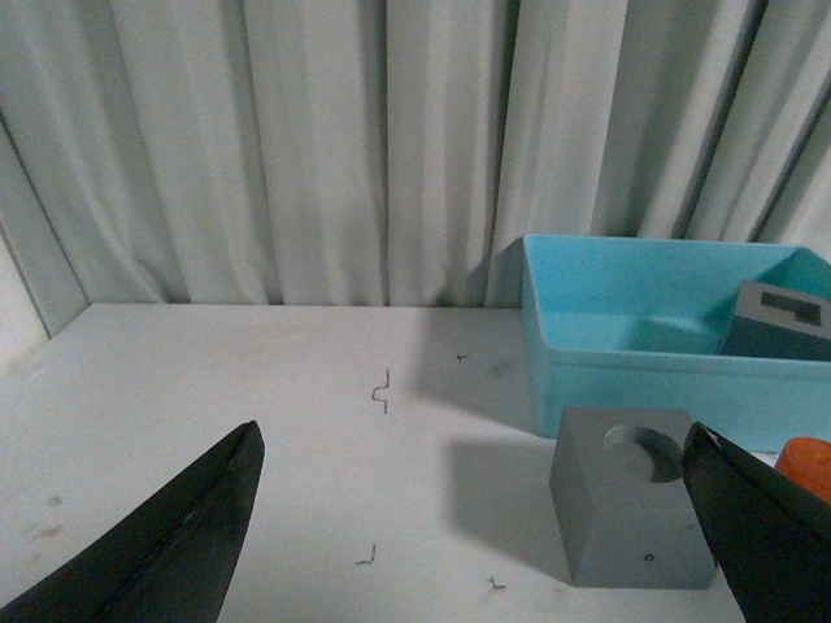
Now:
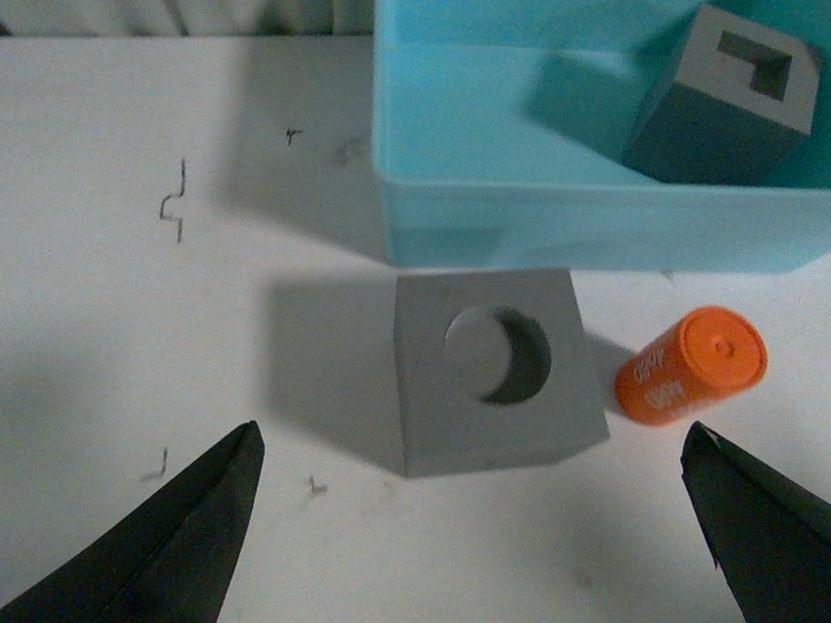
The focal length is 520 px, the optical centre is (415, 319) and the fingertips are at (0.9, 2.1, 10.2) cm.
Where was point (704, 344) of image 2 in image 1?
[809, 458]
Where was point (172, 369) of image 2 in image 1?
[379, 491]
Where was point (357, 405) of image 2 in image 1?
[525, 528]
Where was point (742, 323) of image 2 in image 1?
out of view
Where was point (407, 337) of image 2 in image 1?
[576, 437]
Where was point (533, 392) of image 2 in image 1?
[676, 478]
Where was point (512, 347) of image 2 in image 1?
[652, 460]
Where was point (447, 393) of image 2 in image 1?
[612, 472]
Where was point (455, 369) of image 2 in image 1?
[615, 463]
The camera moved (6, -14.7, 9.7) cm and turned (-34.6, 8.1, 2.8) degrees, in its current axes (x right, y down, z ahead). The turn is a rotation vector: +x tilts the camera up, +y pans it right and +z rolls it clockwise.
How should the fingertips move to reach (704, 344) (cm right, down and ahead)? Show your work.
Same point in image 1: (809, 458)
Lens distortion: small
Corrected for the turn = (809, 458) rotated by (34.6, -8.1, -2.8) degrees = (713, 118)
Disparity in y = 118 - 344 = -226 px
Pixels from centre = 118 - 319 = -201 px
Depth = (focal length * move down - pixels from centre * move ahead) / disparity = (520 * (-14.7) - (-201) * 9.7) / (-226) = (-7644 - (-1949.7)) / (-226) = -5694.3 / (-226) = 25.2 cm
Right of the camera ~ 14.2 cm
Down from the camera ~ 1.2 cm
Offset = (right, down, depth) - fingertips = (14.2, 1.2, 25.2) - (0.9, 2.1, 10.2) = (13.3, -0.9, 15.0) cm
Would closing now pinch that exact spot? no
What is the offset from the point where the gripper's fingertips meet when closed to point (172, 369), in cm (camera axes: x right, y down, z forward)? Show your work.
Same point in image 1: (379, 491)
Lens distortion: small
Corrected for the turn = (379, 491) rotated by (34.6, -8.1, -2.8) degrees = (303, 170)
Disparity in y = 170 - 369 = -199 px
Pixels from centre = 170 - 319 = -149 px
Depth = (focal length * move down - pixels from centre * move ahead) / disparity = (520 * (-14.7) - (-149) * 9.7) / (-199) = (-7644 - (-1445.3)) / (-199) = -6198.7 / (-199) = 31.1 cm
Right of the camera ~ -14.7 cm
Down from the camera ~ 3.0 cm
Offset = (right, down, depth) - fingertips = (-14.7, 3.0, 31.1) - (0.9, 2.1, 10.2) = (-15.6, 0.9, 20.9) cm
Would closing now pinch that exact spot? no
